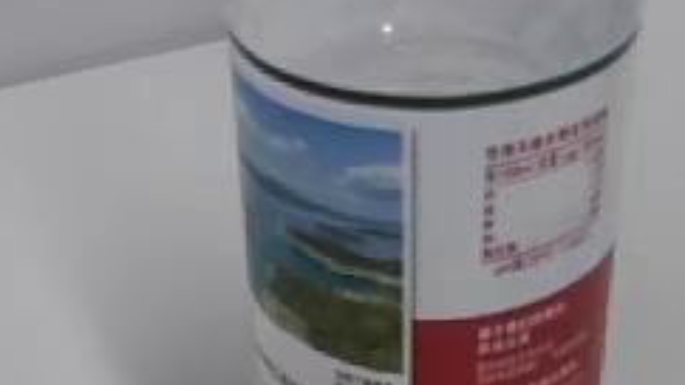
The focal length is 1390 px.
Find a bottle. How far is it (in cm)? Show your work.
Position in the image: (428, 225)
Endpoints: (244, 200), (615, 200)
Size in the image = 615 − 244 = 371 px
Actual size ≈ 5.5 cm
Distance from the camera = focal length × actual size ÷ size in the image = 1390 × 5.5 ÷ 371 = 20.6 cm
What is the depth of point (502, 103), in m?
0.18
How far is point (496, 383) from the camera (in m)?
0.21
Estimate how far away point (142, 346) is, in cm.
34.6
